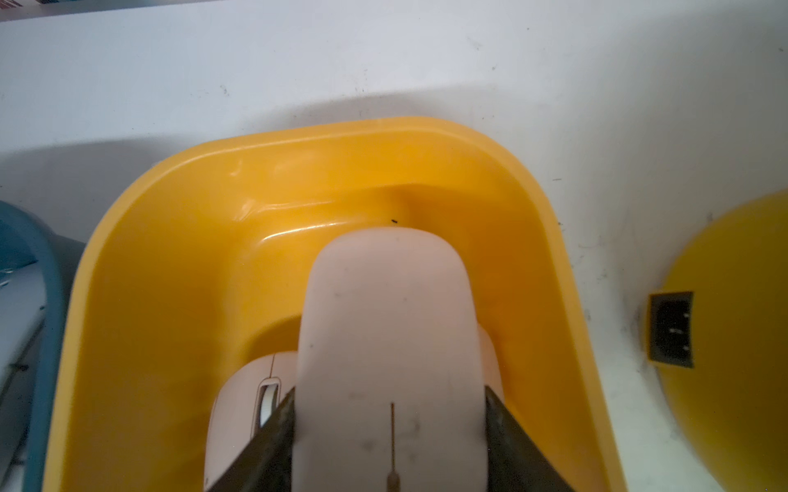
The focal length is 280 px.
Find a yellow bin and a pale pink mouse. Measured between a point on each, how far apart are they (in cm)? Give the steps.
Yellow bin: pixel (169, 256), depth ≈ 11.5 cm
Pale pink mouse: pixel (385, 341), depth ≈ 8.4 cm
Difference in the image plane ≈ 9.3 cm
Depth difference = 11.5 − 8.4 = 3.1 cm
Distance = √(difference in the image plane² + depth difference²) = √(9.3² + 3.1²) = 9.8 cm
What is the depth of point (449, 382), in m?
0.081
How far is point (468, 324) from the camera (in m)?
0.088
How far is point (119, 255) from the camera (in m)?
0.099
